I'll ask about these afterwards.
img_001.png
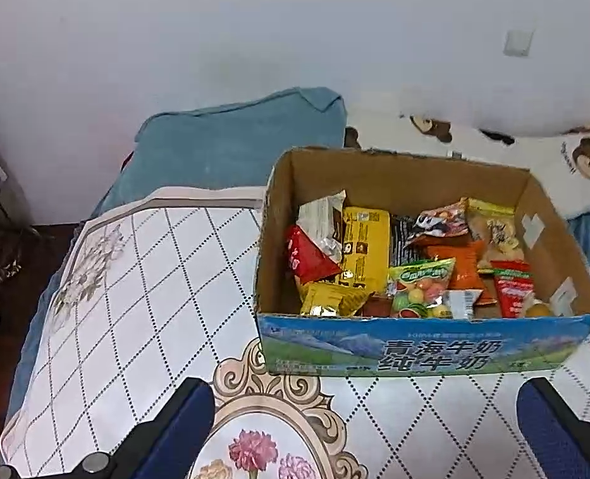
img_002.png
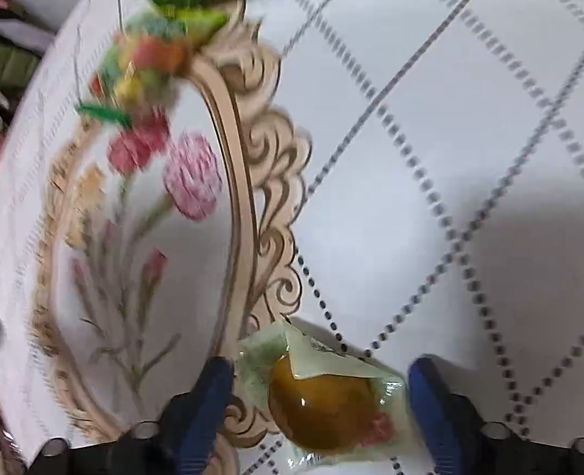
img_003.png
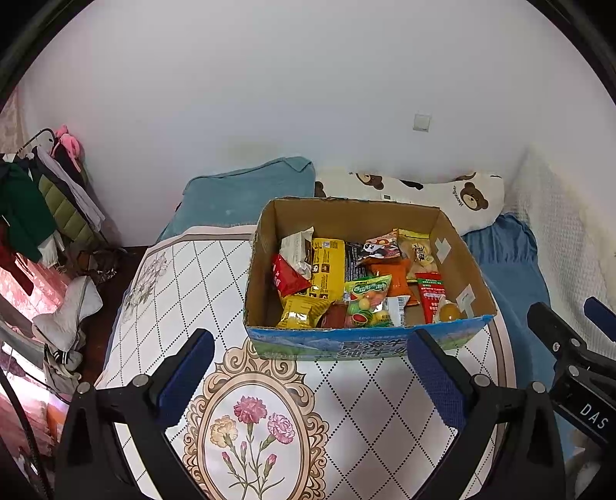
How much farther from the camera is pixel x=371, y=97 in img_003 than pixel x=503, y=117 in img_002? 723 mm.
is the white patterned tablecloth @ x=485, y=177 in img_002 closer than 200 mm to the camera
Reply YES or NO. YES.
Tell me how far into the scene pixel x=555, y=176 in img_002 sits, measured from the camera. 84 mm.
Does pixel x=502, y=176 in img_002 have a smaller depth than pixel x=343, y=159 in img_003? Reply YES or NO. YES.
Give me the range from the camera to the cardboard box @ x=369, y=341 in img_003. 256 mm.
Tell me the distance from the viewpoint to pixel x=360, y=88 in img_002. 114 mm.
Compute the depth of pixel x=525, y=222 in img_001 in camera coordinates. 453 mm.
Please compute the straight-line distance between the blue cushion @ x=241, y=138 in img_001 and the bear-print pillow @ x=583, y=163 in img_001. 1029 mm.
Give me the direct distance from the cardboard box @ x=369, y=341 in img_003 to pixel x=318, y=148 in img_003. 985 mm.
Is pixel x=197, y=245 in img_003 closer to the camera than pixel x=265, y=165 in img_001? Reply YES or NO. YES.
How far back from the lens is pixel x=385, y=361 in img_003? 307 mm.
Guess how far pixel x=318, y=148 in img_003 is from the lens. 1026 mm.
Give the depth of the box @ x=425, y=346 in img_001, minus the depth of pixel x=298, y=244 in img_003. -88 mm.
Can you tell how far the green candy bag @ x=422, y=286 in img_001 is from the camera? 368 mm.
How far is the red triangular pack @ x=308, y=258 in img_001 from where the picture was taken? 395 mm.
